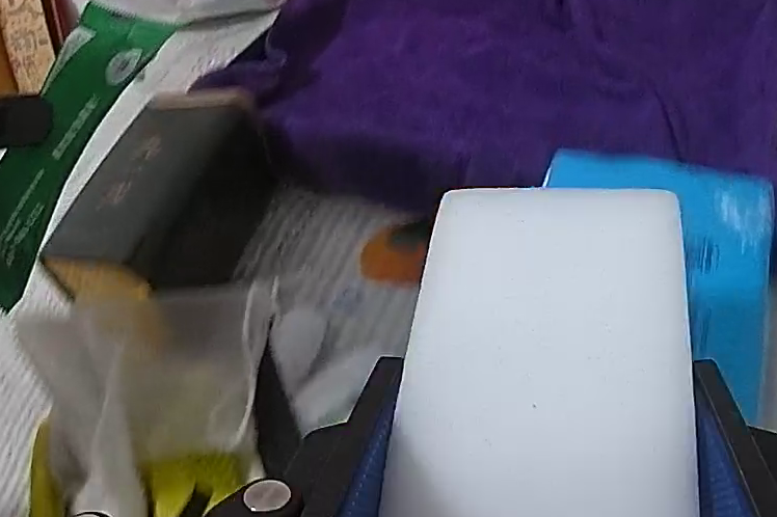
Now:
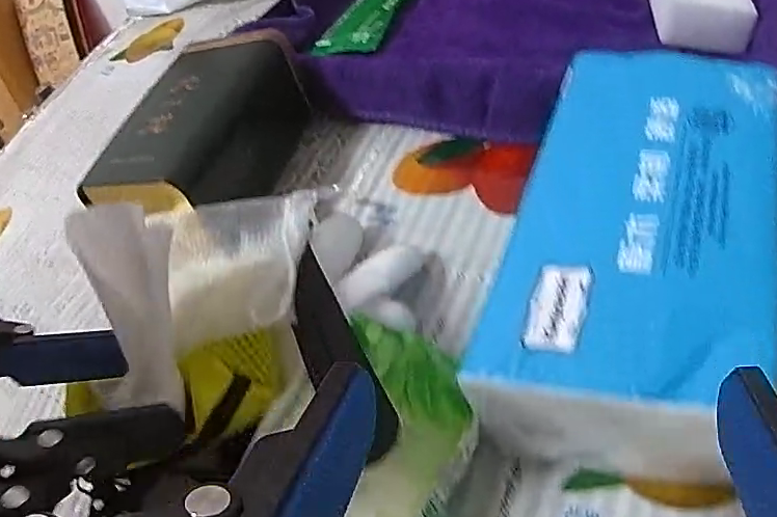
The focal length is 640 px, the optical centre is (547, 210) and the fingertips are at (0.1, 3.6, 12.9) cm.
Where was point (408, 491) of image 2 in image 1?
out of view
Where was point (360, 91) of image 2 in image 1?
[331, 156]
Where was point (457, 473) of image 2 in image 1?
out of view
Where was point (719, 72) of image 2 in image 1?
[705, 186]
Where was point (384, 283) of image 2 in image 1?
[345, 394]
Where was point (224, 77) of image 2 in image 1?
[185, 144]
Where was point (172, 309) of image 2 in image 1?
[129, 418]
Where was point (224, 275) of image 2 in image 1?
[182, 380]
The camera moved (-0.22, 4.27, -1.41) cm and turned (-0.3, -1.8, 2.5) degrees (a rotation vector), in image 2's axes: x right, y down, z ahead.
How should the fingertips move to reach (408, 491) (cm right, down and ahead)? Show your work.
Same point in image 1: out of view, so can't triangulate
Depth by eye ≈ 17.2 cm
Right of the camera ≈ -4.1 cm
Down from the camera ≈ 8.3 cm
From the fingertips = (right, down, depth) − fingertips = (-4.1, 8.3, 17.2) − (0.1, 3.6, 12.9) = (-4.2, 4.7, 4.3) cm
Between the fingers? no
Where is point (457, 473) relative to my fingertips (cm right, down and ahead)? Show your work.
Same point in image 1: out of view, so can't triangulate
Depth by eye ≈ 18.4 cm
Right of the camera ≈ -2.8 cm
Down from the camera ≈ 8.1 cm
From the fingertips = (right, down, depth) − fingertips = (-2.8, 8.1, 18.4) − (0.1, 3.6, 12.9) = (-2.9, 4.5, 5.5) cm
Between the fingers? no
